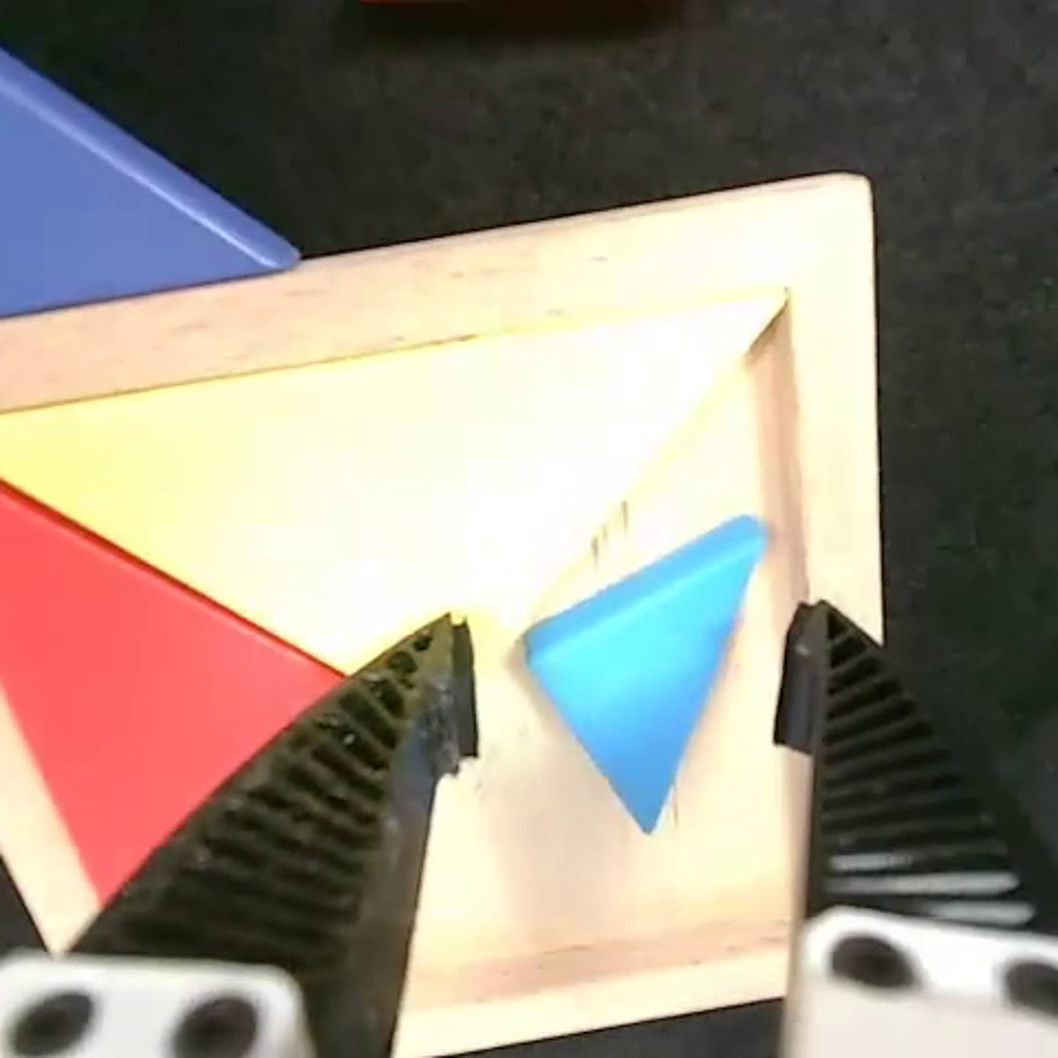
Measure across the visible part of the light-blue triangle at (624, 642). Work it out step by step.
Actual span ≈ 2.4 cm
Endpoints: (557, 615), (716, 680)
Span in pixels = √((716 − 557)² + (680 − 615)²) = 172 px
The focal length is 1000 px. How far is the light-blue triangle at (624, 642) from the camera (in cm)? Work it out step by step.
Distance from the camera = focal length × actual span / span in pixels = 1000 × 2.4 / 172 = 14.0 cm
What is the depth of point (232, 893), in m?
0.086
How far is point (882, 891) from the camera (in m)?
0.084
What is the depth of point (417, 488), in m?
0.125
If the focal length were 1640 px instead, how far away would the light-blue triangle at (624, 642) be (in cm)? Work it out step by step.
Distance from the camera = focal length × actual span / span in pixels = 1640 × 2.4 / 172 = 22.9 cm
